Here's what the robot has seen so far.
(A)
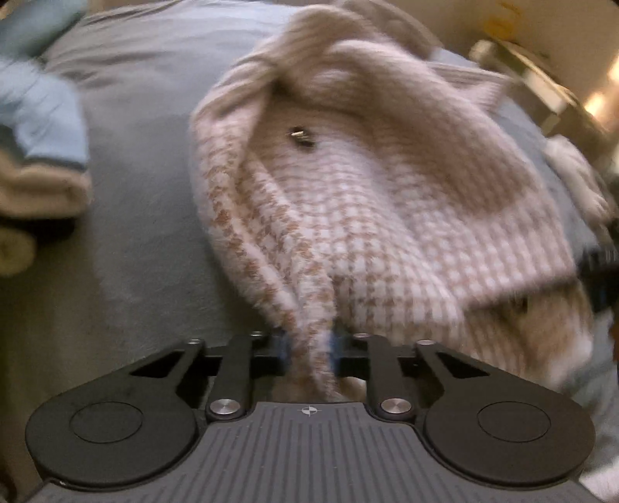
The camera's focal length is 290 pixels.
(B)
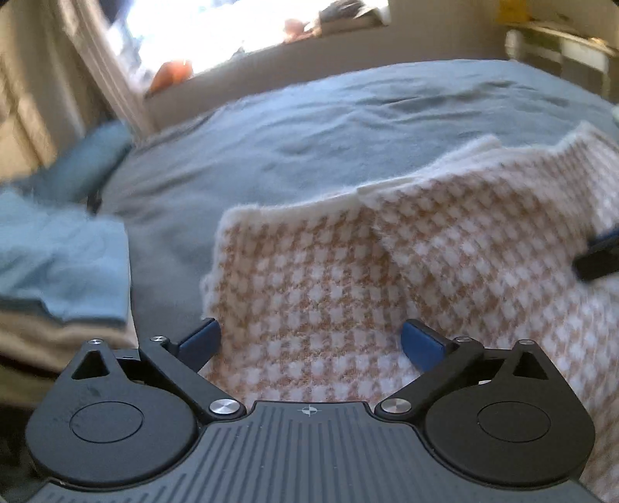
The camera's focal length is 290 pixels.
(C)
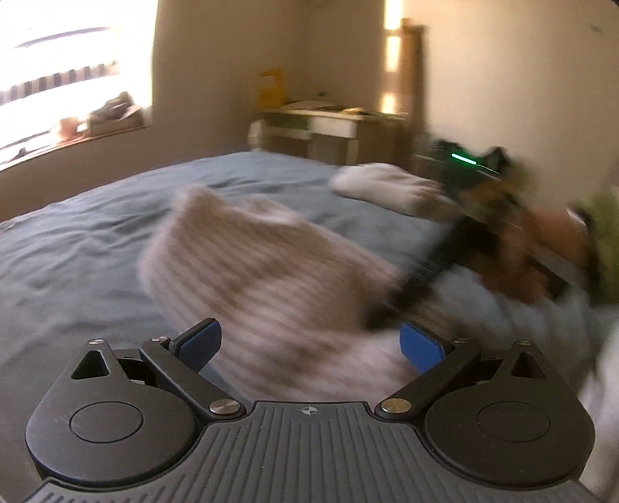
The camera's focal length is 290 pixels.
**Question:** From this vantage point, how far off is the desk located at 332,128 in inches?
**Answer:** 57.9 in

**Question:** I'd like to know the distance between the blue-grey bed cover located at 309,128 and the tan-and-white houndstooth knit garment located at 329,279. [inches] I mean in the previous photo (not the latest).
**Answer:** 14.0 in

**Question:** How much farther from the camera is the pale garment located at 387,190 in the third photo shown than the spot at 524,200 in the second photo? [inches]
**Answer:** 19.8 in

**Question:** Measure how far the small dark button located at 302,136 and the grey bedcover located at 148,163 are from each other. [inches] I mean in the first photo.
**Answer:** 5.4 in

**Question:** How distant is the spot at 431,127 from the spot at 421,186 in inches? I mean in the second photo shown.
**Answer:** 10.0 in

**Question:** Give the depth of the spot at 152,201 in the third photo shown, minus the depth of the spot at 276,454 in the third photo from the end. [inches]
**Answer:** 23.1 in

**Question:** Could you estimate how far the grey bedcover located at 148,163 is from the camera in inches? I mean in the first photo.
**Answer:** 8.3 in

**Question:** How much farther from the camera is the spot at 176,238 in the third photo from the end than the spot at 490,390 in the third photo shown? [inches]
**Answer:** 4.9 in

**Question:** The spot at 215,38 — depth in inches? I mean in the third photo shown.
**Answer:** 54.0 in

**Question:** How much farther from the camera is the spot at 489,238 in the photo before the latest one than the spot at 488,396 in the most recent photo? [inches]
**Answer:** 3.1 in

